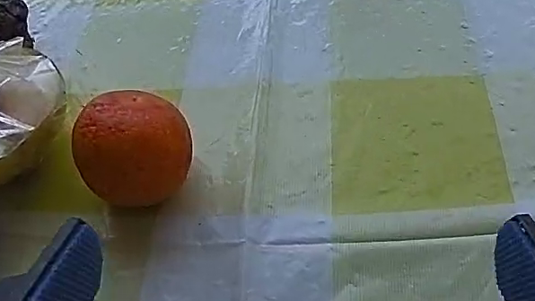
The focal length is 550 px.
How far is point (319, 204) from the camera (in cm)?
16.7
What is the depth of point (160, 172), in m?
0.158
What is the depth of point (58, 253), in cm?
9.6
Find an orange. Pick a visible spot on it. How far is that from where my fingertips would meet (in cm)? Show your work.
Where the fingertips would meet: at (304, 231), depth ~ 12.9 cm
Orange: at (127, 137), depth ~ 15.3 cm
Forward = object depth - fingertip depth = 15.3 - 12.9 = 2.4 cm
Right of the fingertips ~ -5.1 cm
Down from the fingertips ~ -2.0 cm
Total distance = sqrt(forward**2 + right**2 + down**2) = sqrt(2.4**2 + (-5.1)**2 + (-2.0)**2) = 6.0 cm
